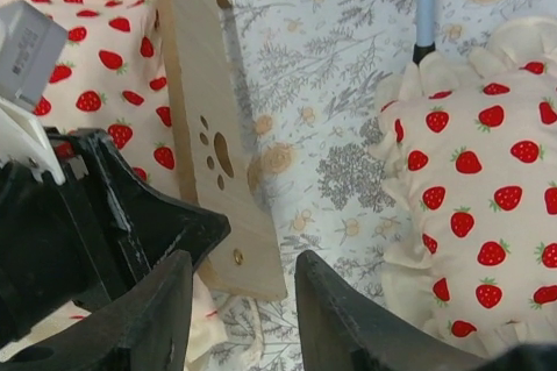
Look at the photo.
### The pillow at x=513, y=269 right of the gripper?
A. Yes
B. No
A.

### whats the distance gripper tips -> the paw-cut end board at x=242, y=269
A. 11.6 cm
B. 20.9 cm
B.

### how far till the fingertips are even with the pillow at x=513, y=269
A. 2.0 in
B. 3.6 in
B.

